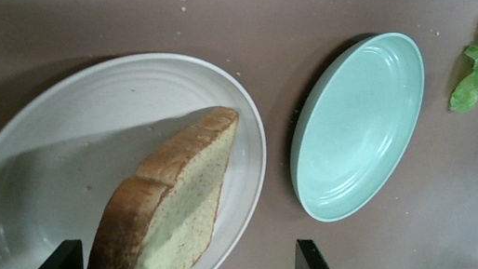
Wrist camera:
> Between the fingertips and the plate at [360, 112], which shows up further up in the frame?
the plate at [360, 112]
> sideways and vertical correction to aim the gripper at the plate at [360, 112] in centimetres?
16.8cm right, then 4.1cm up
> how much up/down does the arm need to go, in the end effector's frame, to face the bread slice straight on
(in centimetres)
1.4cm up
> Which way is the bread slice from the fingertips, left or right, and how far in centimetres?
1.4cm left
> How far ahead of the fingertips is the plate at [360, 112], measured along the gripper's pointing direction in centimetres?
22.6cm
